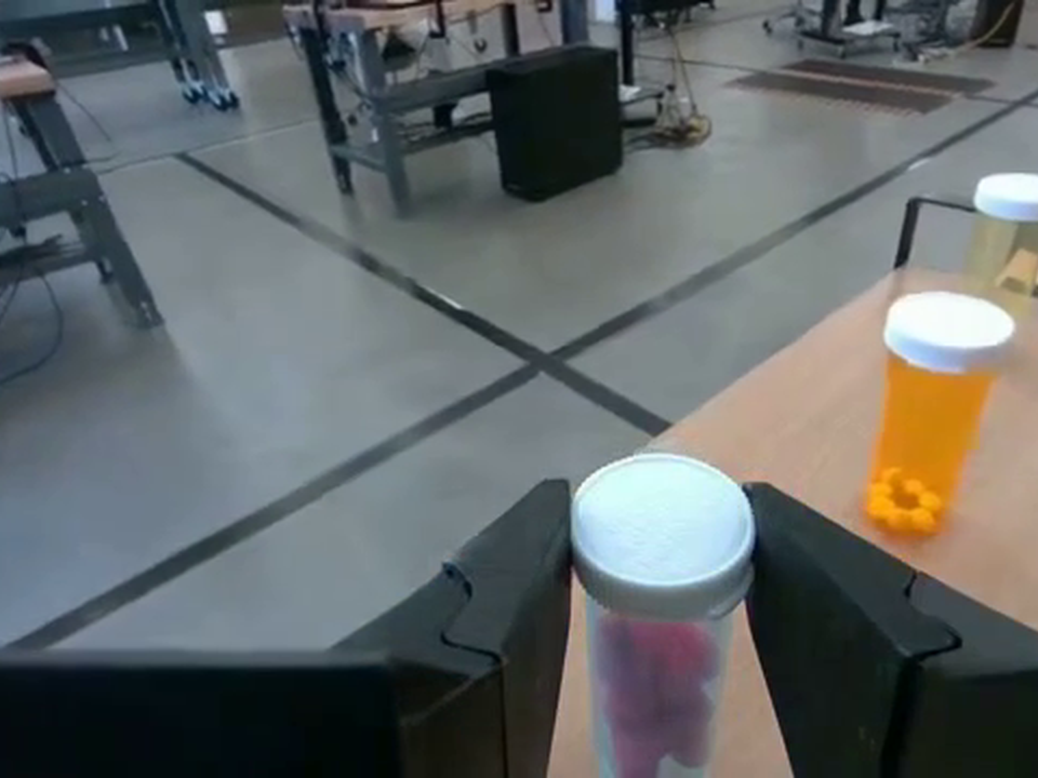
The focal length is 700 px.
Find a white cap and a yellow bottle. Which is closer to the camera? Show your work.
White cap: at (658, 511), depth ≈ 9.8 cm
Yellow bottle: at (948, 331), depth ≈ 15.5 cm
Compare the depths: 9.8 < 15.5
Closer: white cap
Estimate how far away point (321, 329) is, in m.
2.326
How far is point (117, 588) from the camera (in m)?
1.478
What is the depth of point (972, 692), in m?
0.052
